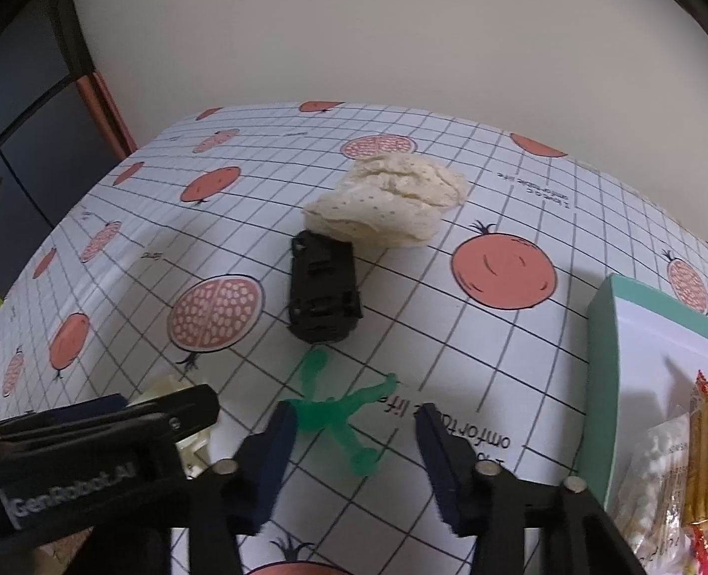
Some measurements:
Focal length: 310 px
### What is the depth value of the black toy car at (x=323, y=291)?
145 millimetres

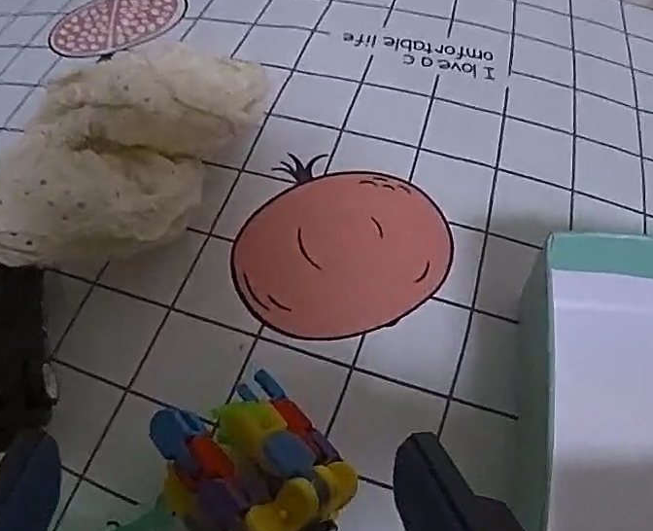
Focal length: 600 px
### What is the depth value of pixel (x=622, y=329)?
166 millimetres

